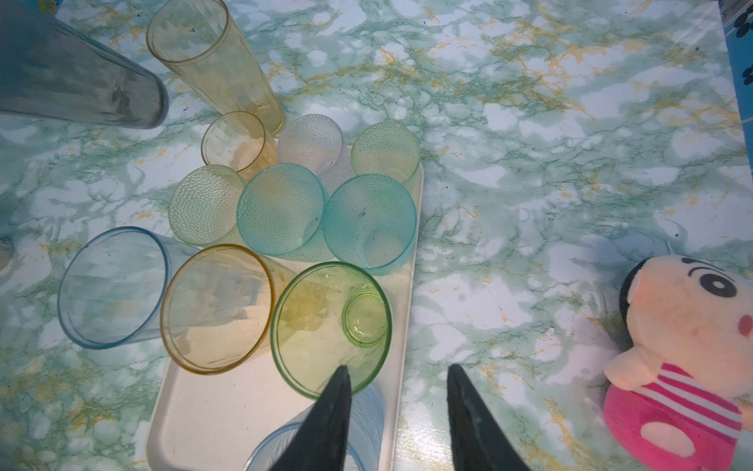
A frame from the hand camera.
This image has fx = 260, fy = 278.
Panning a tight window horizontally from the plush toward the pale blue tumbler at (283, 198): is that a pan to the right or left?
left

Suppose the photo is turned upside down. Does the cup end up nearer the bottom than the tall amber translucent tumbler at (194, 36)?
no

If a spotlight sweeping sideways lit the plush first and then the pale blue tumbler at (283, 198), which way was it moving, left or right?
left

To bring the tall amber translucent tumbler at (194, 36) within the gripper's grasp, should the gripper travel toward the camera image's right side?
no

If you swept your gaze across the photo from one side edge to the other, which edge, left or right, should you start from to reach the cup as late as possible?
right

